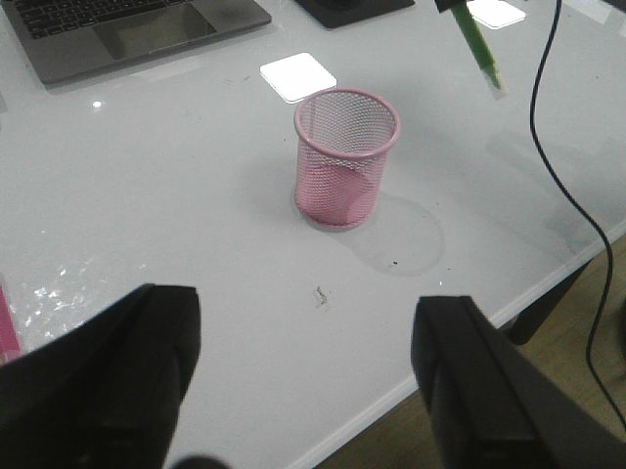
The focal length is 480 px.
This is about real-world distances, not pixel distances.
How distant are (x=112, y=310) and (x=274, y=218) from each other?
35.7 centimetres

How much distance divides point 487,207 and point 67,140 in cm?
43.3

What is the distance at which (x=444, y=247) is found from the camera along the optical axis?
0.444 m

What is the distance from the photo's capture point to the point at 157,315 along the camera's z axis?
0.099 meters

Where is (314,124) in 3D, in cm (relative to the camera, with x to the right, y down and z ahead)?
(0.1, -8.0, 43.2)

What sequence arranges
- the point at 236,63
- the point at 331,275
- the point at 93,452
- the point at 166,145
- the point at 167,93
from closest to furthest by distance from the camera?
the point at 93,452 < the point at 331,275 < the point at 166,145 < the point at 167,93 < the point at 236,63

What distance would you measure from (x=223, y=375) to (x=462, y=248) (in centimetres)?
23.9

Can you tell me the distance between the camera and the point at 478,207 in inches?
18.83

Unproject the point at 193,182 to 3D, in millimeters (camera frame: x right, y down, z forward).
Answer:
(-119, -30, 475)

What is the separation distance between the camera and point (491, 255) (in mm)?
443

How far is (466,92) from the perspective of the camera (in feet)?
1.956

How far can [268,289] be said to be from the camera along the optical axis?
405 mm

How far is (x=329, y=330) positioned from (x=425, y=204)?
0.169 metres

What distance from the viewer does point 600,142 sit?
553 millimetres

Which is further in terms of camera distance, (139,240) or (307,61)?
(307,61)

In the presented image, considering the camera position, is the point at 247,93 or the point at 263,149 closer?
the point at 263,149

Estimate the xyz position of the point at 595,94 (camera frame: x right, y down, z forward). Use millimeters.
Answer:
(354, -149, 608)

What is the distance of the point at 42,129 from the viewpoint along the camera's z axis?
50.8 centimetres

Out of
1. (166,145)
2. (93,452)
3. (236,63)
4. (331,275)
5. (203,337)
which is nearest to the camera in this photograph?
(93,452)

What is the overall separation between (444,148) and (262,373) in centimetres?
31.4

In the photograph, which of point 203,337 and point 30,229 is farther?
point 30,229

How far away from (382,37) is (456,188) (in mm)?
278

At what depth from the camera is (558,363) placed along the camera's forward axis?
4.045 feet
